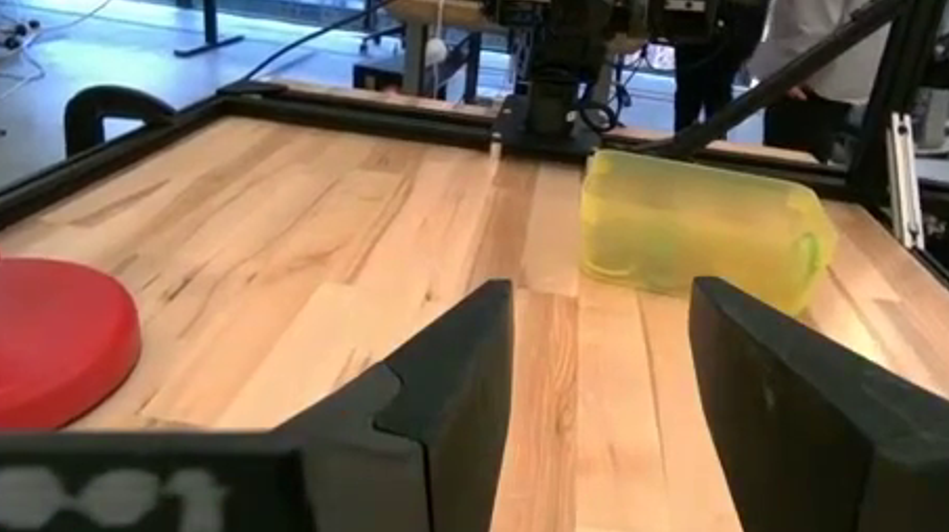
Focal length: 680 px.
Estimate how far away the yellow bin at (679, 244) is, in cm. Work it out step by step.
Physical span ≈ 18.0 cm
Edges: (583, 212), (830, 255)
Span in the image = √((830 − 583)² + (255 − 212)²) = 251 px
Depth = focal length × physical span / span in the image = 680 × 18.0 / 251 = 48.8 cm
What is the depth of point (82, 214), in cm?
50.0
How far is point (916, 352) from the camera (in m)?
0.475
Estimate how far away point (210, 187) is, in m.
0.578
